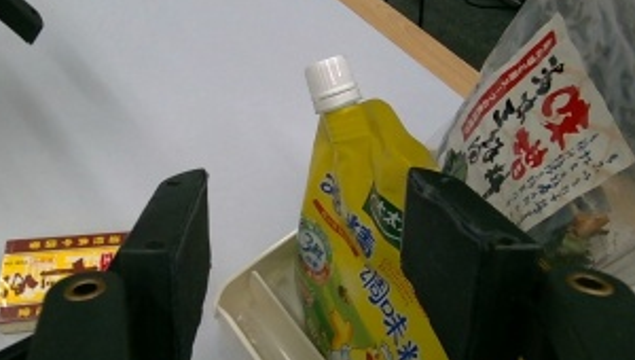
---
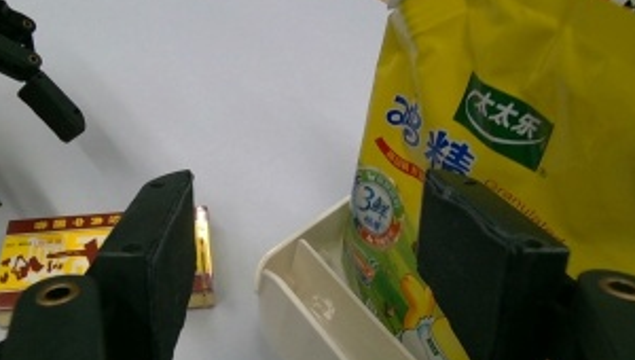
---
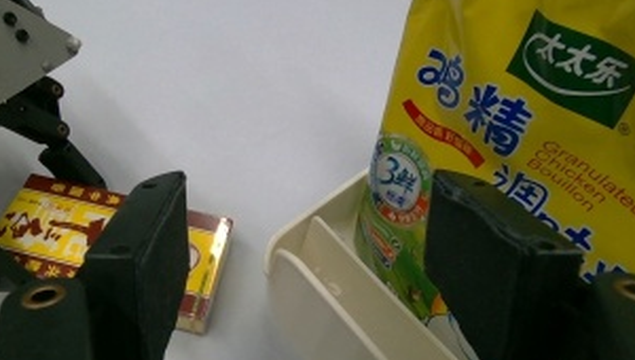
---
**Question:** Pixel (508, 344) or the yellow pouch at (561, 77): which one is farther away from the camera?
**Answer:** That's the yellow pouch at (561, 77).

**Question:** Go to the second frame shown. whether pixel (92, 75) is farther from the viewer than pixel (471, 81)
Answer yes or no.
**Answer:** Yes

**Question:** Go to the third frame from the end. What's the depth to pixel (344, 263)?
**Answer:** 24.7 cm.

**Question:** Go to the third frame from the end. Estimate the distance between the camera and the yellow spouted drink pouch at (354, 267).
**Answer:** Close to 24.1 cm.

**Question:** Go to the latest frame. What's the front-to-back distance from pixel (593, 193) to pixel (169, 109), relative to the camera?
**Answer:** 18.9 cm.

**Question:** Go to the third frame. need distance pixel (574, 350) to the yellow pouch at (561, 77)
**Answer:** Around 8.2 cm.

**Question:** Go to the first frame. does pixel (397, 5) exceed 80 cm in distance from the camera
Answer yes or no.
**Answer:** Yes

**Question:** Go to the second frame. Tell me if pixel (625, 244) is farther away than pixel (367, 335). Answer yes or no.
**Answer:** No

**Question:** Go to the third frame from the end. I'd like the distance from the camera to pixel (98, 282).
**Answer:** 6.4 cm.

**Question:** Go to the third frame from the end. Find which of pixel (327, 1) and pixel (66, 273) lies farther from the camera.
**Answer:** The more distant is pixel (327, 1).

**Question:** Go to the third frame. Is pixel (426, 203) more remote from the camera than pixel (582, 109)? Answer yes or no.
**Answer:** Yes

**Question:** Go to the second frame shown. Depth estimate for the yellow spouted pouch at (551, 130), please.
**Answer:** Around 13.9 cm.

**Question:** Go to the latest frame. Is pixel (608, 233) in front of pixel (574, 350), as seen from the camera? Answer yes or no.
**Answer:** No

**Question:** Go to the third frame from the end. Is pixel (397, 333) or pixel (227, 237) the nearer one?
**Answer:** Pixel (397, 333) is closer to the camera.

